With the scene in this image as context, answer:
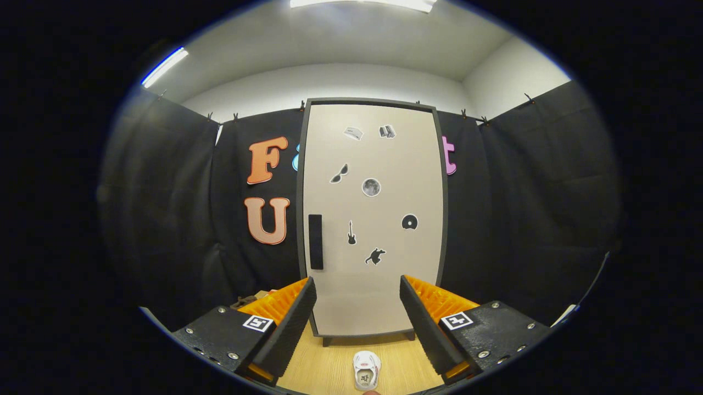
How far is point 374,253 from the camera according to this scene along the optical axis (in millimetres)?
409

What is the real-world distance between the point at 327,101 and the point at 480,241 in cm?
121.6

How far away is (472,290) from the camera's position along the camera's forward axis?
911mm

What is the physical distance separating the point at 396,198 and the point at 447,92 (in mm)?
1525

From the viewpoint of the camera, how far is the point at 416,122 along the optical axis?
419mm

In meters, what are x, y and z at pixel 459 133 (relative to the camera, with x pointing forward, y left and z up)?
(1.083, -0.765, 0.614)

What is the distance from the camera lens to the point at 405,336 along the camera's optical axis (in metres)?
0.481

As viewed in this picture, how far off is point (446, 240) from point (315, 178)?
37.4cm

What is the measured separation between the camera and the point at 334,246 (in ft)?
1.321

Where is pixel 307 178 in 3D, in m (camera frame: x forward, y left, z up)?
(0.398, 0.113, 0.069)

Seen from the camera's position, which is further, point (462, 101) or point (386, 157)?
point (462, 101)

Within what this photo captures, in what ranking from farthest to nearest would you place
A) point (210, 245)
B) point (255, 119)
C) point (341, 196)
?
point (255, 119), point (210, 245), point (341, 196)

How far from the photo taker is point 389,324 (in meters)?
0.417

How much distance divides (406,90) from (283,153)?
1.119 meters

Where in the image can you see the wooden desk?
[329, 367]

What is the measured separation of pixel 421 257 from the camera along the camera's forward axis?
41.7cm

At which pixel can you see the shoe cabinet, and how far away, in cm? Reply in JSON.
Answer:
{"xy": [373, 219], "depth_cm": 40.9}

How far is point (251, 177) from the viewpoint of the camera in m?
0.995

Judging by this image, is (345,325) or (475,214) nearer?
(345,325)
